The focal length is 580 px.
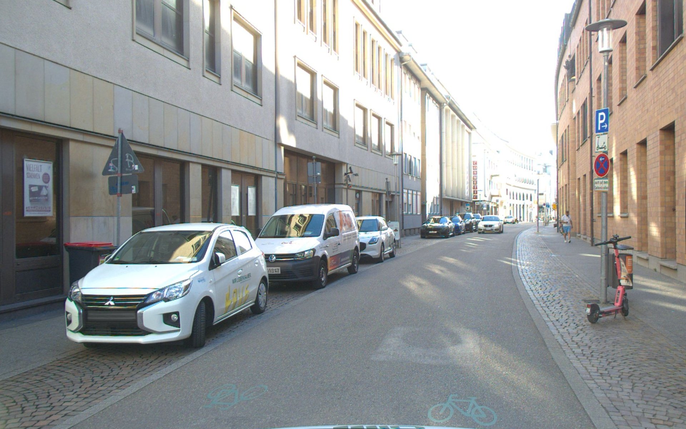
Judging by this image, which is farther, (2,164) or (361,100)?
(361,100)

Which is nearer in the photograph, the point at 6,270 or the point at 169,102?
the point at 6,270

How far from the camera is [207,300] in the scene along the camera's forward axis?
7.50 meters

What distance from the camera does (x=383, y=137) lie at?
1371 inches

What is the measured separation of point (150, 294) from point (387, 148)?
3001 cm

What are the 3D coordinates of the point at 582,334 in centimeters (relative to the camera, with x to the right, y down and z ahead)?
(307, 155, 758)

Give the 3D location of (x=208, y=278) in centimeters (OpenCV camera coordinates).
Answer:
(-179, 82, 735)

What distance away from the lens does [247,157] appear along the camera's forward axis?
17352 millimetres

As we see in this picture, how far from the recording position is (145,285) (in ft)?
22.2

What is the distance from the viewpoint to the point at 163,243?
9015mm

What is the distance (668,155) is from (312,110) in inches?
532

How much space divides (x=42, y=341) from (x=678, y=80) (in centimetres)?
1361

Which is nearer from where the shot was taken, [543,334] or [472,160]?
[543,334]

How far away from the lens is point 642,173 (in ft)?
57.8

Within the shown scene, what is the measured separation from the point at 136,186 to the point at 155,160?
7.25 ft

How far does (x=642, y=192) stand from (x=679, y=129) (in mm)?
4837

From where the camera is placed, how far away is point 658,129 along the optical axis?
598 inches

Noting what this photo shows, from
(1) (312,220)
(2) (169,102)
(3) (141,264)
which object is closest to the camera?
(3) (141,264)

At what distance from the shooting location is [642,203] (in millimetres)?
17582

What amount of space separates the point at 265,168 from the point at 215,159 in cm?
389

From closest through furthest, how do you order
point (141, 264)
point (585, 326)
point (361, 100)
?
1. point (141, 264)
2. point (585, 326)
3. point (361, 100)

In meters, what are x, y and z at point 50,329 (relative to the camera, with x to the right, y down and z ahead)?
(-4.16, 1.57, 8.06)

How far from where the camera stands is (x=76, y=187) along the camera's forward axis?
32.7ft
